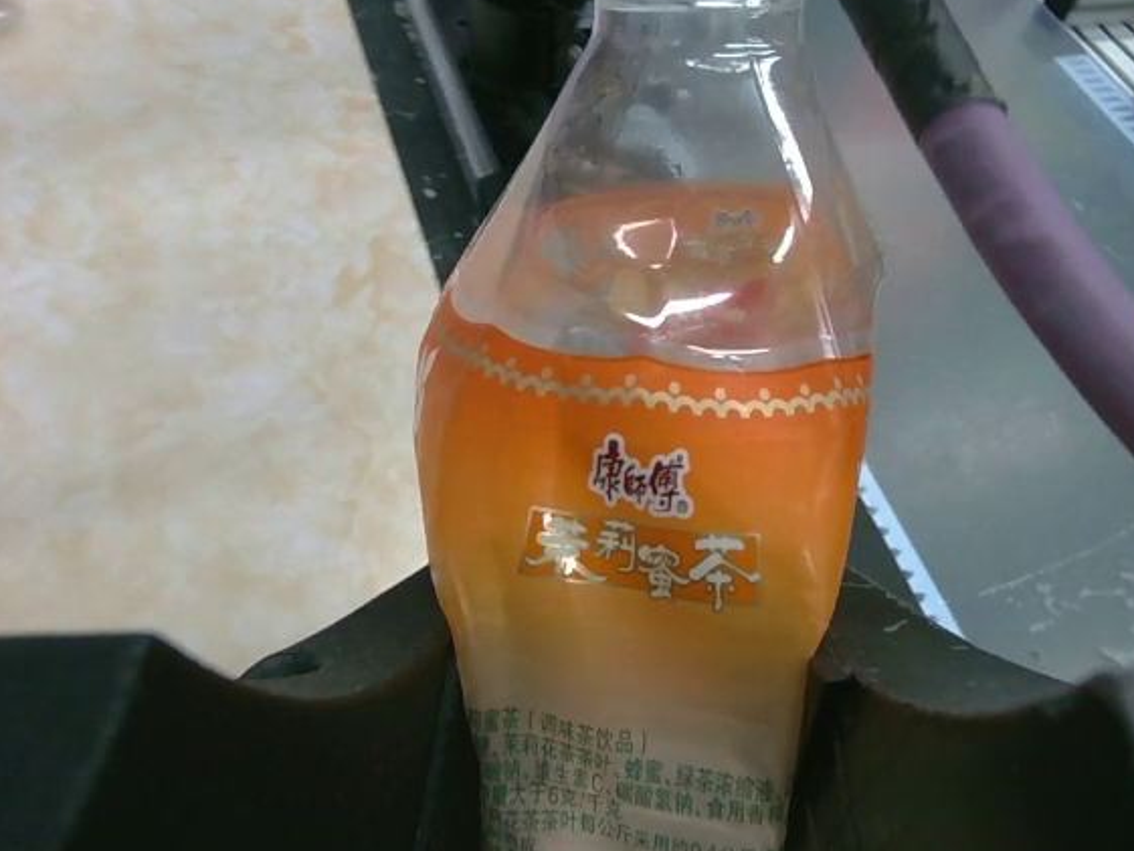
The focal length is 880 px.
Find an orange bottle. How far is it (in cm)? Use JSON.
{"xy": [649, 362], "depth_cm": 8.3}
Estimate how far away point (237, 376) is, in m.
0.386
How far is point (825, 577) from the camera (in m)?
0.084
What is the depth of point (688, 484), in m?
0.081
